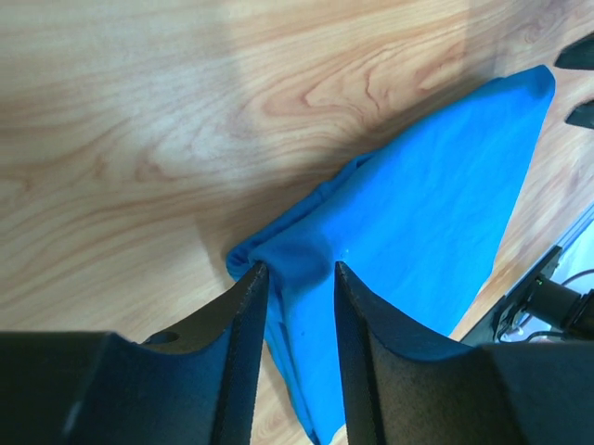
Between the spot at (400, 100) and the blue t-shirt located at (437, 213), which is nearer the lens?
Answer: The spot at (400, 100)
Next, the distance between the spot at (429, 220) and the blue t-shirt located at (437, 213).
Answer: Around 0.3 inches
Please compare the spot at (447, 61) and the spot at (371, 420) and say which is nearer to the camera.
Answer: The spot at (371, 420)
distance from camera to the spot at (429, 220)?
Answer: Around 9.1 inches
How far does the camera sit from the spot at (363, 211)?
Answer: Around 6.9 inches
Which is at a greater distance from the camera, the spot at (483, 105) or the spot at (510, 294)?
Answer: The spot at (510, 294)
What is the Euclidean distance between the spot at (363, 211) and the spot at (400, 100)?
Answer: Around 2.8 inches
